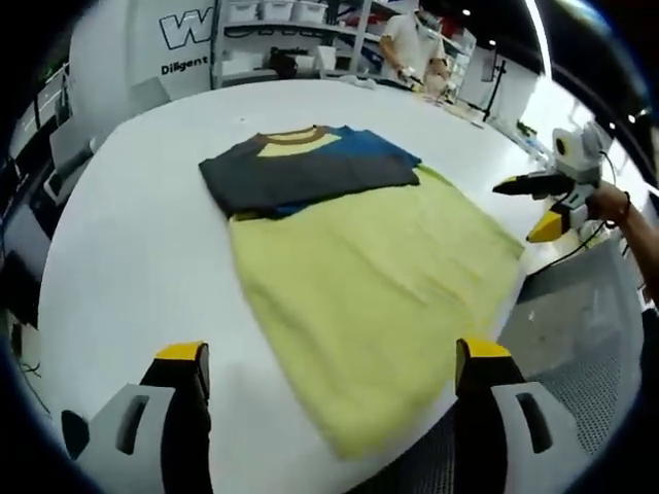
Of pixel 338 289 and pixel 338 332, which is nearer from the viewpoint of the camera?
pixel 338 332

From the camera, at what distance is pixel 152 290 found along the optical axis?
0.487 ft

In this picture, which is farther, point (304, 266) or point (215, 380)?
point (304, 266)

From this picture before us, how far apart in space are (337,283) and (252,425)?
135 millimetres

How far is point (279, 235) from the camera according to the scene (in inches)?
8.20

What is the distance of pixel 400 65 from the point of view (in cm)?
104.2

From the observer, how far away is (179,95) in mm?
1469

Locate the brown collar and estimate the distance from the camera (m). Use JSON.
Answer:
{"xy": [301, 134], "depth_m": 0.366}

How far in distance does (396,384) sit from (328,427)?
0.197 ft

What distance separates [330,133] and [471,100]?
213.1 cm

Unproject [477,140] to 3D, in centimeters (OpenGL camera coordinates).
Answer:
(58.2, 43.2, -67.0)

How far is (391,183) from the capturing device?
296 millimetres

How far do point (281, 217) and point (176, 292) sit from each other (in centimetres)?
13.0

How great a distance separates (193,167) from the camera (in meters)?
0.27

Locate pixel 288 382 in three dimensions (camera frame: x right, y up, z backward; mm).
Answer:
(-32, -95, -129)

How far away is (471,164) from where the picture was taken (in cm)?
44.8

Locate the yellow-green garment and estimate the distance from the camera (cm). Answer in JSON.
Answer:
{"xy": [372, 283], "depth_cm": 19.0}

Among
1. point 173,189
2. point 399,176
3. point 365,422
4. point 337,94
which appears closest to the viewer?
point 365,422

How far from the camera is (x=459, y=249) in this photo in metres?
0.24

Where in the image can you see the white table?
(135, 257)
